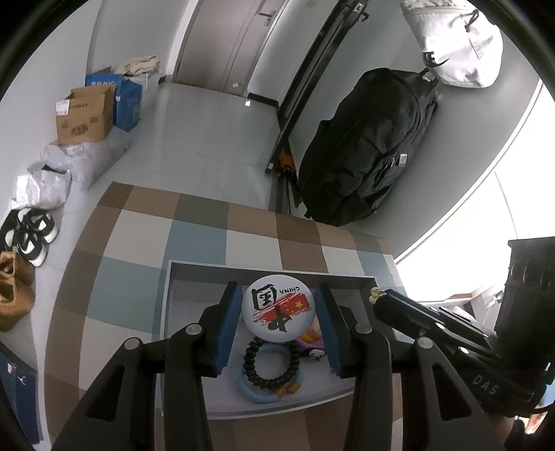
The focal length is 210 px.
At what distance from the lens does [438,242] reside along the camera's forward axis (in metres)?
0.398

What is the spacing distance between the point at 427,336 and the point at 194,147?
1217 millimetres

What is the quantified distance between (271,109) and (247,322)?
230.6cm

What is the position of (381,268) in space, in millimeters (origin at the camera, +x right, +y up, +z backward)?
(162, -49, -303)

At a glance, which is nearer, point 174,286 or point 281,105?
point 174,286

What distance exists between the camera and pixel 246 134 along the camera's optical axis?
1.356m

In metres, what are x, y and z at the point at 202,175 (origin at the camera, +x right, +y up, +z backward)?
(-0.348, 0.286, -0.925)

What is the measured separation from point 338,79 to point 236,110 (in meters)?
1.081

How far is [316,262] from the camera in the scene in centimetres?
26.2

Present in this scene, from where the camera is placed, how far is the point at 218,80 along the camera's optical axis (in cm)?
174.1

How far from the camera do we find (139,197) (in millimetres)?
212

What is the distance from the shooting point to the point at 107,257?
154 mm

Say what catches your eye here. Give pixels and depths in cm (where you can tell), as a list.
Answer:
- round white badge (278, 305): 11.2 cm
- grey tray (166, 312): 10.8 cm
- light blue ring (256, 395)

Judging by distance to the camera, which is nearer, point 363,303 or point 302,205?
point 363,303

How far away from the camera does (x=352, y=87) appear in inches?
27.00

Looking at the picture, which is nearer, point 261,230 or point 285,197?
point 261,230

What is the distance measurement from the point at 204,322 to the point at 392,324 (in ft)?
0.371

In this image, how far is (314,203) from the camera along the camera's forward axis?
0.546 metres
